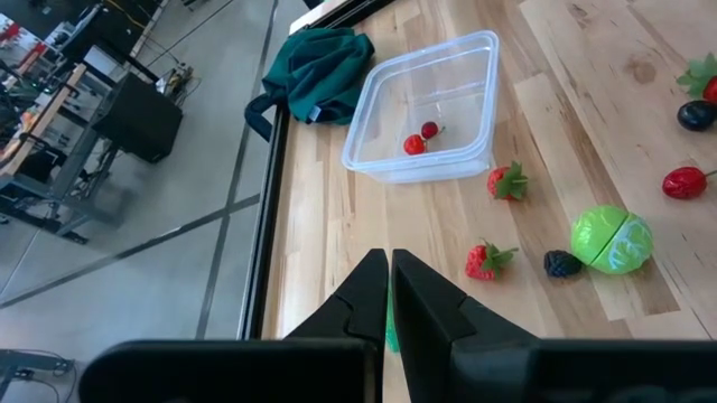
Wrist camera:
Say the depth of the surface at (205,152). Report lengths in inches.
116.2 inches
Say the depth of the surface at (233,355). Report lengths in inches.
1.4 inches
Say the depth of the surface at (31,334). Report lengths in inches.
117.0 inches
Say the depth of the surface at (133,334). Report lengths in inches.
86.3 inches
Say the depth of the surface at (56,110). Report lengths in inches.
115.8 inches
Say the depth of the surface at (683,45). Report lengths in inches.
13.5 inches
